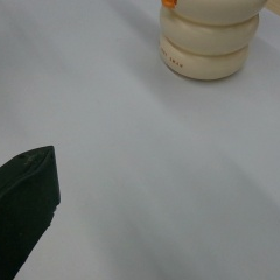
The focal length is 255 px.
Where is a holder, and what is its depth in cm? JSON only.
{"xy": [208, 41], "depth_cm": 23.7}
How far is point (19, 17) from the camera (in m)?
0.351
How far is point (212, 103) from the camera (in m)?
0.263
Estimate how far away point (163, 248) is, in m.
0.181
